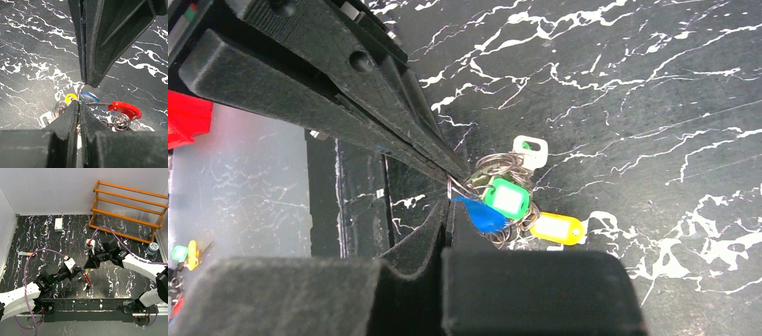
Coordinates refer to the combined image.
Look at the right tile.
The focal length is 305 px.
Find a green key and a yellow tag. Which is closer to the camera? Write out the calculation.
Green key: at (506, 197), depth ≈ 18.4 cm
Yellow tag: at (557, 228), depth ≈ 23.9 cm
Compare the depths: 18.4 < 23.9
Closer to the camera: green key
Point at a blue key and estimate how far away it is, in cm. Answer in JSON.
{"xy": [483, 215], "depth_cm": 17.9}
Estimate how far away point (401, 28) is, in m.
0.380
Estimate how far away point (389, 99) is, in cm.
13.6
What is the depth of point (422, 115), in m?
0.175
